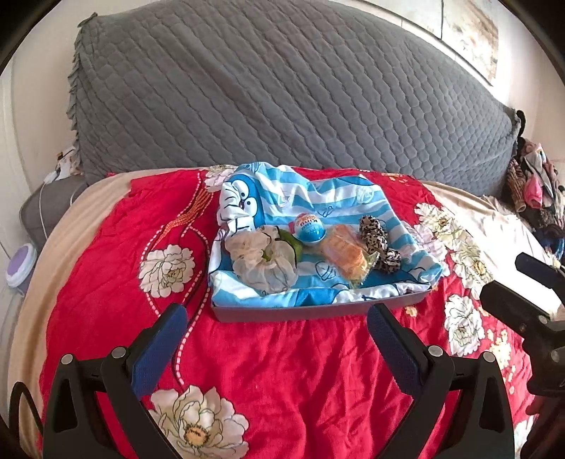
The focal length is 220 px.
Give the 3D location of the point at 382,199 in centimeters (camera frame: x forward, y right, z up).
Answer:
(38.5, 20.0, 8.3)

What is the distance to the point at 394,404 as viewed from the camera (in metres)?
0.174

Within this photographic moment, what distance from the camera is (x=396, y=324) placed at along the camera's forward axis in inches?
3.34

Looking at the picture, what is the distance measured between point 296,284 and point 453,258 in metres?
0.328

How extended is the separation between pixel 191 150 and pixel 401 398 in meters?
0.683

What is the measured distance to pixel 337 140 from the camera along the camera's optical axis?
0.581 metres

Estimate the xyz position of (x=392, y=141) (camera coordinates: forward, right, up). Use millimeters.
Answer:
(597, 374, 334)

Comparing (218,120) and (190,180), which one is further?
(218,120)

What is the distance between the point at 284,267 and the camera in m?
0.254

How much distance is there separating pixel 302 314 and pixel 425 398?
21.1cm

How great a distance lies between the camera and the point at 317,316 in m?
0.257

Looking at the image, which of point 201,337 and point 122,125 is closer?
point 201,337

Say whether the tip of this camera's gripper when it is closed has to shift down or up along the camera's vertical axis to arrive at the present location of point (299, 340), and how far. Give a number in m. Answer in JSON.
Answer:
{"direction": "down", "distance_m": 0.085}

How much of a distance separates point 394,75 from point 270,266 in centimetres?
69.2

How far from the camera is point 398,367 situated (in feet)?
0.233

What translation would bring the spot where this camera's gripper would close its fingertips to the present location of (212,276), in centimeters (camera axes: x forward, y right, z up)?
(10.1, -7.3, -0.4)

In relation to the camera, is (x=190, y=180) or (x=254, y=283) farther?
(x=190, y=180)

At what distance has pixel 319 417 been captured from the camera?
6.85 inches

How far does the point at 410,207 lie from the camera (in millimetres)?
444

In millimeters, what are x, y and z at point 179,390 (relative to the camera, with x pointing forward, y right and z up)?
(183, -111, -166)

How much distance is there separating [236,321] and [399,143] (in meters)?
0.723

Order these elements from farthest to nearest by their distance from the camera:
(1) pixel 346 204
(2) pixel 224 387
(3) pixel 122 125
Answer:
(3) pixel 122 125 → (1) pixel 346 204 → (2) pixel 224 387

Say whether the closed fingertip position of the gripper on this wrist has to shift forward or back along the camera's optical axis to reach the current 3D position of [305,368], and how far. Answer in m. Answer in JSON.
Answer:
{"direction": "forward", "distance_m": 0.088}

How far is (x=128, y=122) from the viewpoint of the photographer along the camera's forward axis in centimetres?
43.4

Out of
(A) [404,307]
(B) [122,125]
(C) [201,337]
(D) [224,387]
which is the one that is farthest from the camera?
(B) [122,125]

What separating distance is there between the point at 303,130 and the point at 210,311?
521 mm

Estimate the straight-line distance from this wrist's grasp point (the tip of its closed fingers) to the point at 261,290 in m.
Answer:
0.118
